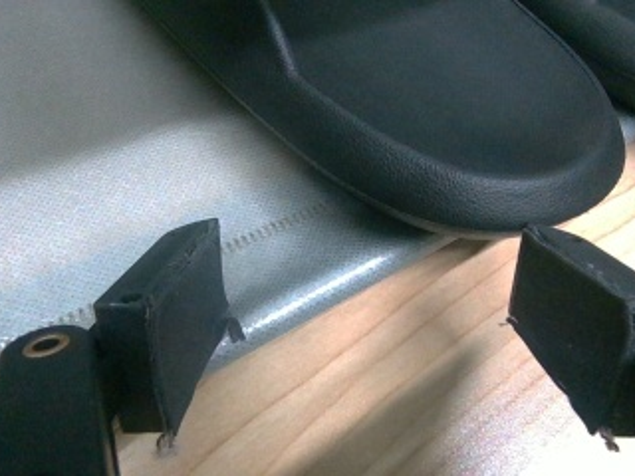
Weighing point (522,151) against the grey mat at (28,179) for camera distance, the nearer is point (522,151).
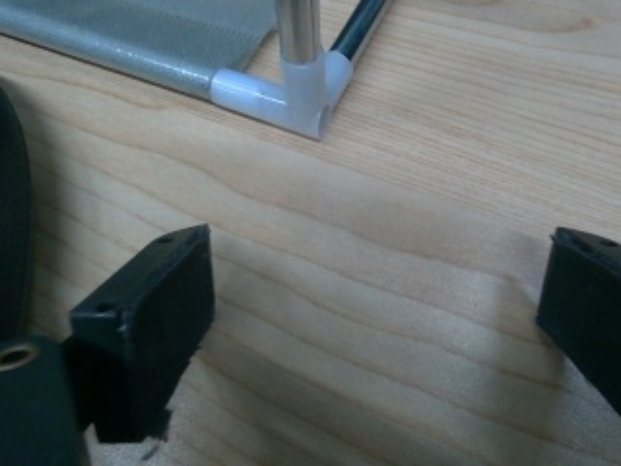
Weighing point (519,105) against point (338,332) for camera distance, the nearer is point (338,332).
